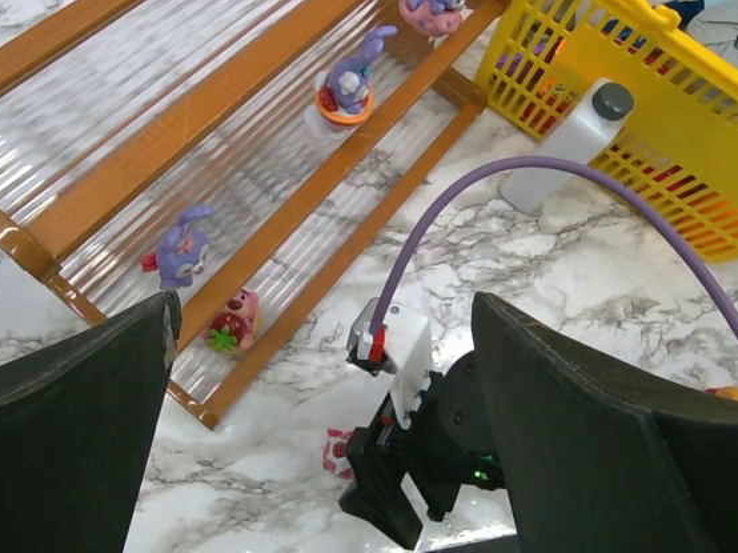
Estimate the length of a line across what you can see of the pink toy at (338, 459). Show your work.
Physical span ≈ 4.2 cm
Opposite edges: (338, 429), (338, 476)
Apparent span = 476 - 429 = 47 px
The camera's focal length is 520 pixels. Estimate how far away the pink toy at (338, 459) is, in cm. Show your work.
Distance = focal length * physical span / apparent span = 520 * 4.2 / 47 = 46.5 cm
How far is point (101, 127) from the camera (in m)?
0.269
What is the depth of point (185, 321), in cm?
35.5
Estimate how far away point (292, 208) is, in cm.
40.6
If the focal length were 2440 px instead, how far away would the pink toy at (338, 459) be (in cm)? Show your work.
Distance = focal length * physical span / apparent span = 2440 * 4.2 / 47 = 218.0 cm
